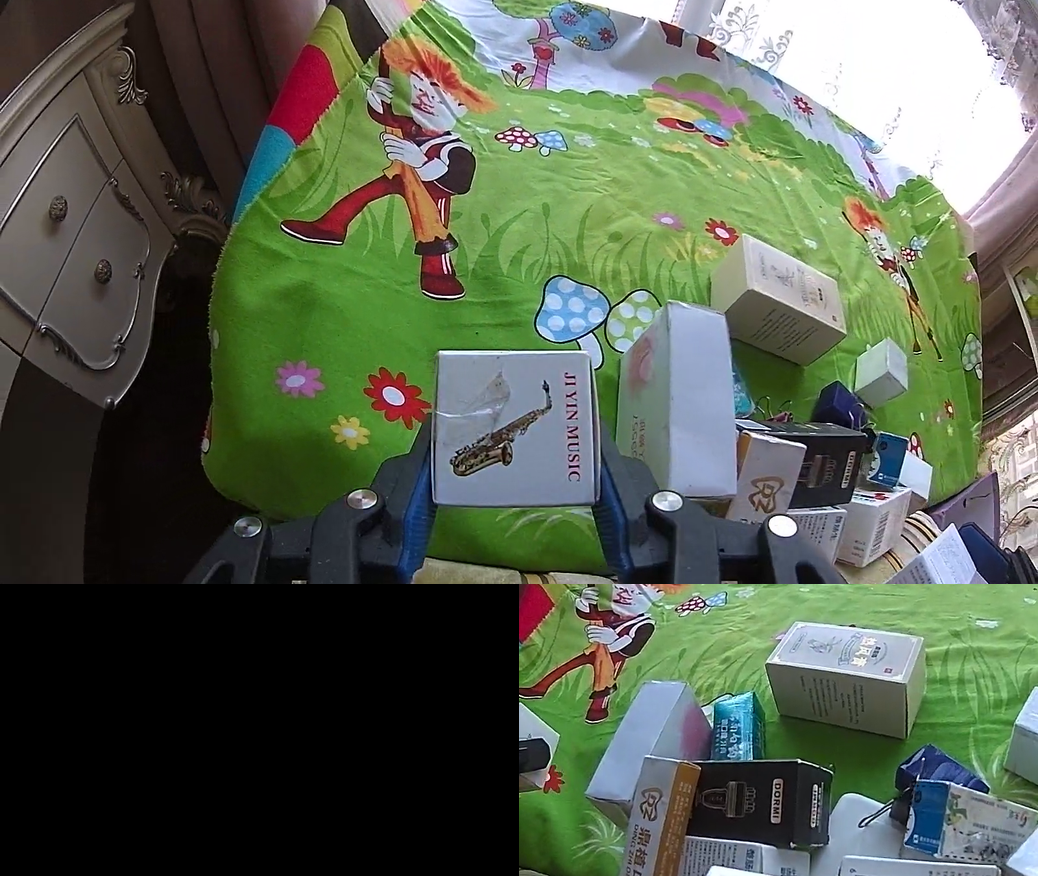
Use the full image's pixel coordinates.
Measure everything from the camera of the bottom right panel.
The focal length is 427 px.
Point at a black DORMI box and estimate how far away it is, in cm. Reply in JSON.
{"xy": [757, 803], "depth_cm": 19.3}
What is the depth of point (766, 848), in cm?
18.2
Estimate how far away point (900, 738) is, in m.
0.28
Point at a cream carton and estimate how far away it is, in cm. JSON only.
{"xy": [847, 678], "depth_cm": 25.7}
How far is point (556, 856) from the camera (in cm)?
26.2
